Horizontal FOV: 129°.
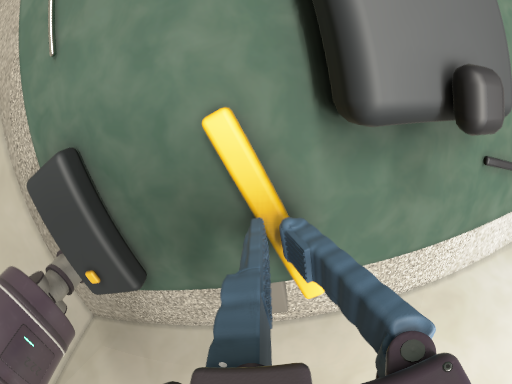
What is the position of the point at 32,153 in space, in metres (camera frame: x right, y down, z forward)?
(-1.438, -0.248, 0.941)

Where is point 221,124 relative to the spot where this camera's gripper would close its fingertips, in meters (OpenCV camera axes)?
(-0.035, -0.088, -0.035)

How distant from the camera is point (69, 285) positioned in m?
0.497

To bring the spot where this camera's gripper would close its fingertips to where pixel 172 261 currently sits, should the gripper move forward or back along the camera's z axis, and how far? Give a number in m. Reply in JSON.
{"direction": "forward", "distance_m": 0.040}

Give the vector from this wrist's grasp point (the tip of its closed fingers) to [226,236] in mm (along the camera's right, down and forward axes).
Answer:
(-39, 7, 24)

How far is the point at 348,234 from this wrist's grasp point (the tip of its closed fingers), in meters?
0.089

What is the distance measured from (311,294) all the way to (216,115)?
20.6cm

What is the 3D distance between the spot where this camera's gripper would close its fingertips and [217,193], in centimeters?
5.8

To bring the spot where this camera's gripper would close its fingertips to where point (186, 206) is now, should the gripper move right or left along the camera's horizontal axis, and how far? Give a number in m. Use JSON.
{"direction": "left", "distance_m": 0.076}

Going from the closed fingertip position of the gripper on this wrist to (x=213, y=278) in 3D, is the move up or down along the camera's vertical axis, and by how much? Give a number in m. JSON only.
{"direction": "down", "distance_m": 0.063}

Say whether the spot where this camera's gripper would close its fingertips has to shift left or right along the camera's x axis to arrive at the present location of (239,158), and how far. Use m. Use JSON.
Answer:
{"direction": "left", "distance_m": 0.022}

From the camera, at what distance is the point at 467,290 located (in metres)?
1.028

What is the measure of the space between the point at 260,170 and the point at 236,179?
0.068 feet

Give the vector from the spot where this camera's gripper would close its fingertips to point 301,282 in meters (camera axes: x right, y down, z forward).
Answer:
(0.039, 0.058, 0.023)

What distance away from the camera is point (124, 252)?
218 mm

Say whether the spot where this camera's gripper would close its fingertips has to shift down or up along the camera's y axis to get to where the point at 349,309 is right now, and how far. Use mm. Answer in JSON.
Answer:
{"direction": "down", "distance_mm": 28}

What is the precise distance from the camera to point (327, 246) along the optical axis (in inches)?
5.41

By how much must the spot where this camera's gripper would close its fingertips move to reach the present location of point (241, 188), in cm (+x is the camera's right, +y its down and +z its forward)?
(-2.1, -4.0, -1.5)

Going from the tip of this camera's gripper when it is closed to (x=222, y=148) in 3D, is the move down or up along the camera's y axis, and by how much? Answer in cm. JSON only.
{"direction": "up", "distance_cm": 7.1}
